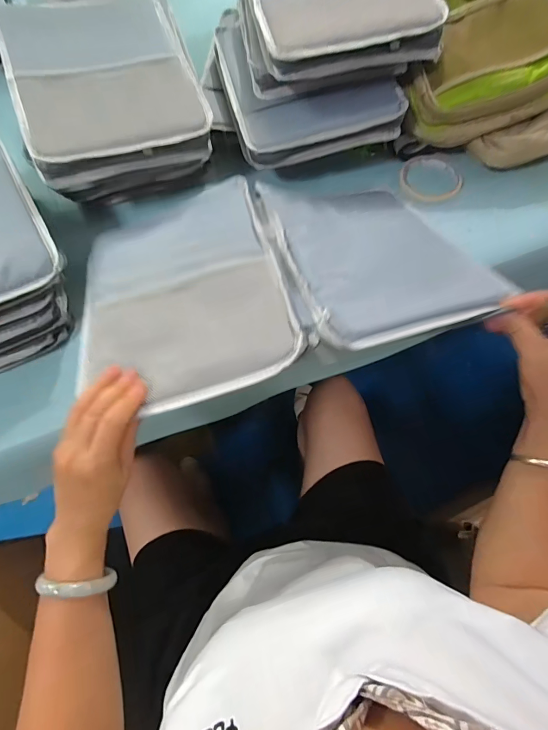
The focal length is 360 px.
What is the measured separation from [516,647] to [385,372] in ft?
2.621

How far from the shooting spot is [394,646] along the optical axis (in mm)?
228

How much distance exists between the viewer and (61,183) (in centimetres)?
44.2

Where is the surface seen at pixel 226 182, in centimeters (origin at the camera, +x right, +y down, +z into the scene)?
(-6.1, -23.2, 46.2)

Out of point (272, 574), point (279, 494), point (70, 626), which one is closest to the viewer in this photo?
point (70, 626)

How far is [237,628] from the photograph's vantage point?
276mm

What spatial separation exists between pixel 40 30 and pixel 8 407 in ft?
1.774

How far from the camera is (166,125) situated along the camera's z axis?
459mm

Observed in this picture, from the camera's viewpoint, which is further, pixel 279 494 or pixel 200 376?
pixel 279 494

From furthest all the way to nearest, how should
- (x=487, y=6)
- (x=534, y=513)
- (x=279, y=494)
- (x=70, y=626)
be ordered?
(x=279, y=494) > (x=487, y=6) > (x=534, y=513) > (x=70, y=626)

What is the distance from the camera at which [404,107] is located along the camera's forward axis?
0.475 meters

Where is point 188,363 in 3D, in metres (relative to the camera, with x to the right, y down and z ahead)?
(-0.083, -0.001, 0.352)

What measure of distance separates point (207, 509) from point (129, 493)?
0.442 meters

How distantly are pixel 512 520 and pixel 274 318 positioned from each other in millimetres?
315

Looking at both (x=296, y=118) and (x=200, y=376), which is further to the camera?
(x=296, y=118)

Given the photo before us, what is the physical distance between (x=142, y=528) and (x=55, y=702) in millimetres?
312

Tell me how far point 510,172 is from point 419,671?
62.2cm

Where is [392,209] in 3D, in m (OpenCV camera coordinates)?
(0.167, -0.220, 0.518)

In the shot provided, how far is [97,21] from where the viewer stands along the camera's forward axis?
1.599 feet

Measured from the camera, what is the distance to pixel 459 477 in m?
0.867

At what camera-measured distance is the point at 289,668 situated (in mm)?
227

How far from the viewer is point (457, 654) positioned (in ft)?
0.715
